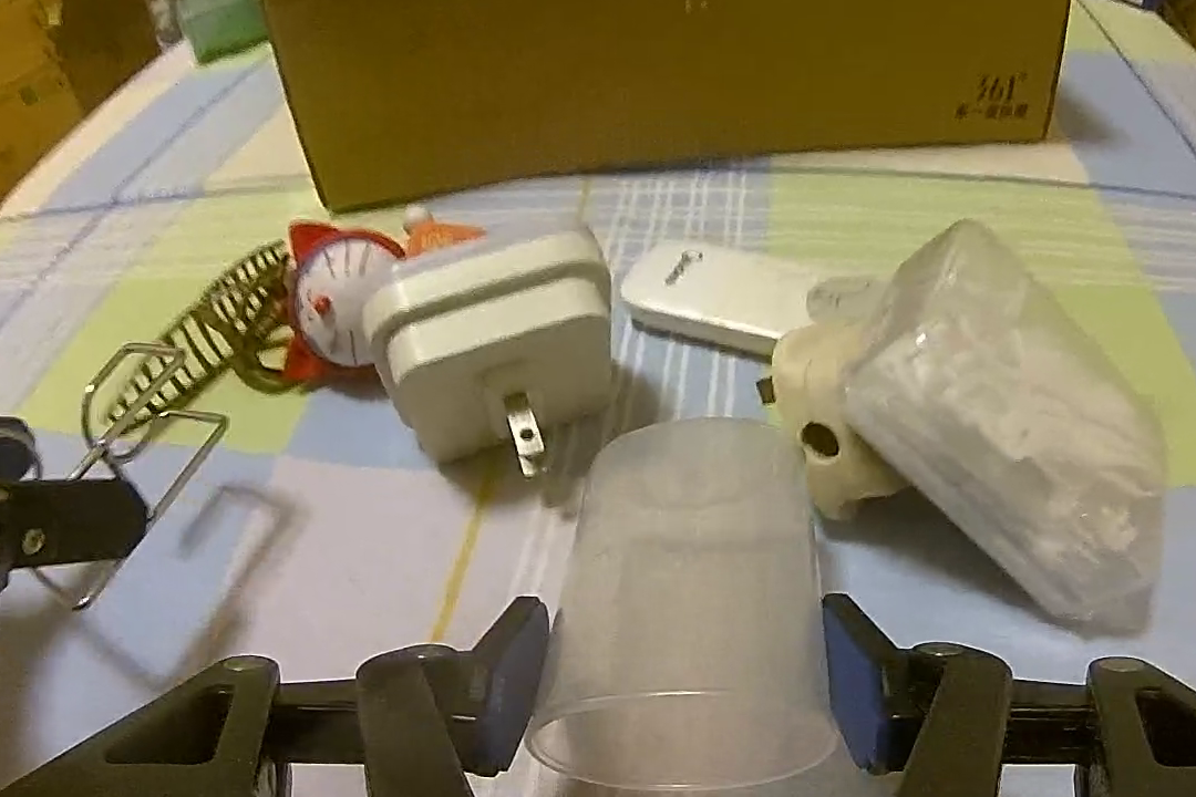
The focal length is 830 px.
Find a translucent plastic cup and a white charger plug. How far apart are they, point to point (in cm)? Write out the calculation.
Translucent plastic cup: pixel (686, 661), depth ≈ 11.4 cm
White charger plug: pixel (490, 335), depth ≈ 19.1 cm
Difference in the image plane ≈ 7.0 cm
Depth difference = 19.1 − 11.4 = 7.7 cm
Total distance = √(difference in the image plane² + depth difference²) = √(7.0² + 7.7²) = 10.4 cm
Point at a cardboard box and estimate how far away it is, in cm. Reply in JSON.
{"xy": [563, 1], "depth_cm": 28.5}
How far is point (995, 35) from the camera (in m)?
0.314
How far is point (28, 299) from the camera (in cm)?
32.2
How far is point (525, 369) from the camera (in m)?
0.203
